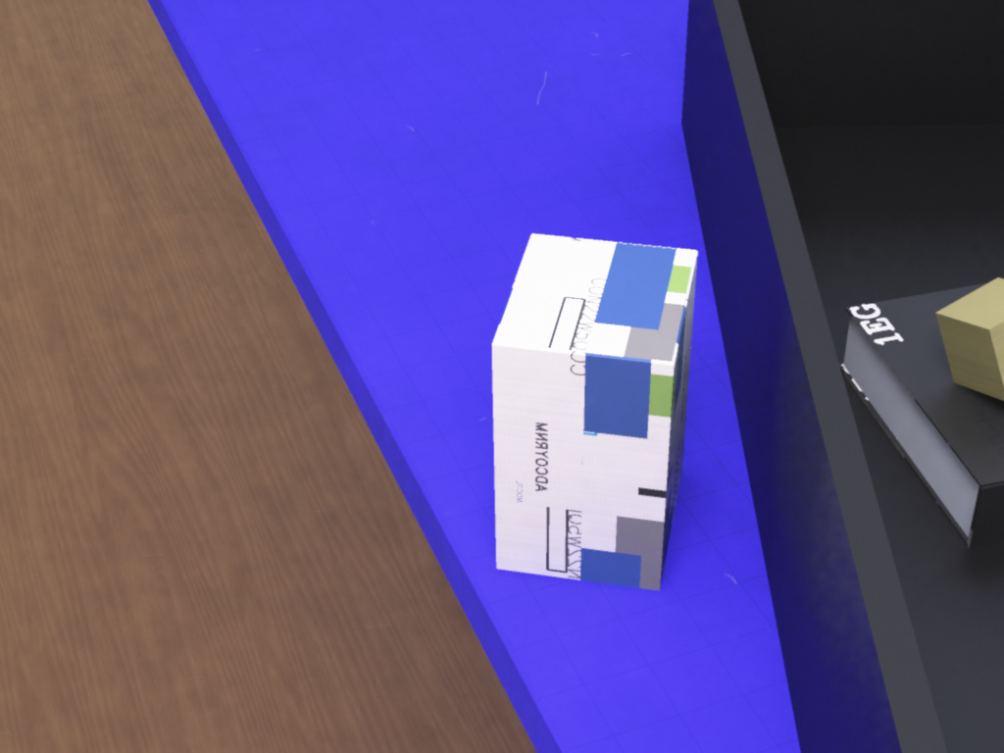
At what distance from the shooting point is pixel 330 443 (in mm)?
2056

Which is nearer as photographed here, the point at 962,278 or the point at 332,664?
the point at 962,278

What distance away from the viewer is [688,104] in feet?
2.990

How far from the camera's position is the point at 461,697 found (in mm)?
1726

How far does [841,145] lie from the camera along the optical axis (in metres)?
0.922

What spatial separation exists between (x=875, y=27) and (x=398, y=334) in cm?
32.2

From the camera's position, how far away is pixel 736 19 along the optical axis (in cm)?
78.4

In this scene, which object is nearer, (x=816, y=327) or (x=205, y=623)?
(x=816, y=327)

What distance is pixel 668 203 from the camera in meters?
0.882

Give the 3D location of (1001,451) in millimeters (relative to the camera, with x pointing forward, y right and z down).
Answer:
(663, 199, 30)

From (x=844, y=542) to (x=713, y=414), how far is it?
9.31 inches

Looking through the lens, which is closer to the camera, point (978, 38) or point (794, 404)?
point (794, 404)

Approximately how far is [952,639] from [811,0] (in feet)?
1.315

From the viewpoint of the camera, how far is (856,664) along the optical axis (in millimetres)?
492

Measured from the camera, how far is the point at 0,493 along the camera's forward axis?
1.990 m

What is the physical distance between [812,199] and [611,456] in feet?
1.031

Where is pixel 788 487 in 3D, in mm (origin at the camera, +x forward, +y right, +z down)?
(605, 104, 40)
